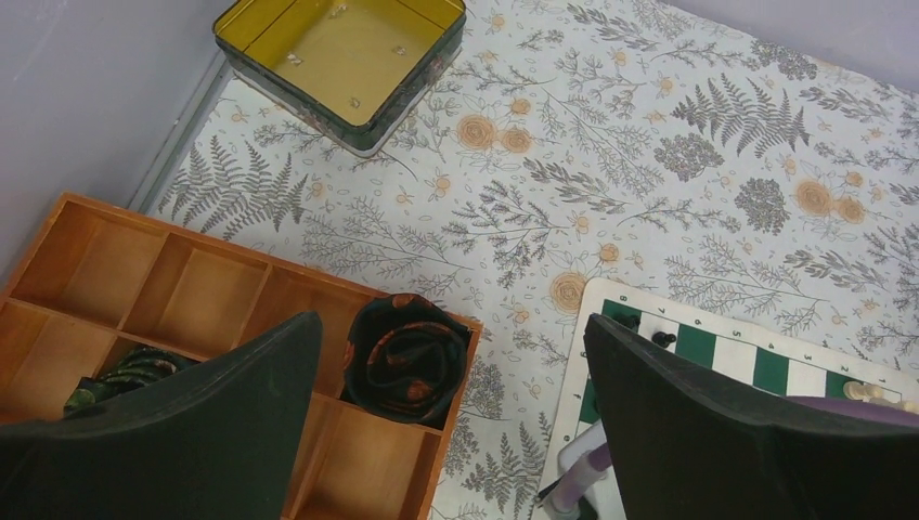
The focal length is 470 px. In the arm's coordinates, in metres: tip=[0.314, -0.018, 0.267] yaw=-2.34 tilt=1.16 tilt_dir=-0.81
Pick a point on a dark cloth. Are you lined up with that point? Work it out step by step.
Dark cloth: at (406, 340)
Going straight down, the gripper lands at: (430, 368)
Error right in the picture ≈ -0.019 m
Error up in the picture ≈ 0.021 m
Picture right, in the arm's axes = (cos(yaw), sin(yaw)) = (cos(-2.34), sin(-2.34)) = (-0.696, -0.718)
Picture up, in the arm's axes = (-sin(yaw), cos(yaw)) = (0.718, -0.696)
Move = error right · picture right + error up · picture up = -0.019 · (-0.696, -0.718) + 0.021 · (0.718, -0.696) = (0.028, -0.001) m
Goal = tip + move = (0.314, -0.018) + (0.028, -0.001) = (0.342, -0.019) m
Distance to move = √(0.028² + (-0.001)²) = 0.028 m
Lined up (within 0.02 m)? 0.028 ≥ 0.02, so no
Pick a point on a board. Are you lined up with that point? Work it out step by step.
Board: at (767, 360)
Going straight down, the gripper lands at: (430, 368)
Error right in the picture ≈ 0.313 m
Error up in the picture ≈ 0.013 m
Picture right, in the arm's axes = (cos(yaw), sin(yaw)) = (cos(-2.34), sin(-2.34)) = (-0.696, -0.718)
Picture up, in the arm's axes = (-sin(yaw), cos(yaw)) = (0.718, -0.696)
Move = error right · picture right + error up · picture up = 0.313 · (-0.696, -0.718) + 0.013 · (0.718, -0.696) = (-0.209, -0.234) m
Goal = tip + move = (0.314, -0.018) + (-0.209, -0.234) = (0.105, -0.252) m
Distance to move = √((-0.209)² + (-0.234)²) = 0.314 m
Lined up (within 0.02 m)? 0.314 ≥ 0.02, so no
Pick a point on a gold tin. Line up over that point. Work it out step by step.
Gold tin: at (346, 59)
Going straight down, the gripper lands at: (430, 368)
Error right in the picture ≈ -0.091 m
Error up in the picture ≈ 0.308 m
Picture right, in the arm's axes = (cos(yaw), sin(yaw)) = (cos(-2.34), sin(-2.34)) = (-0.696, -0.718)
Picture up, in the arm's axes = (-sin(yaw), cos(yaw)) = (0.718, -0.696)
Move = error right · picture right + error up · picture up = -0.091 · (-0.696, -0.718) + 0.308 · (0.718, -0.696) = (0.284, -0.149) m
Goal = tip + move = (0.314, -0.018) + (0.284, -0.149) = (0.598, -0.167) m
Distance to move = √(0.284² + (-0.149)²) = 0.321 m
Lined up before the move (within 0.02 m)? 0.321 ≥ 0.02, so no
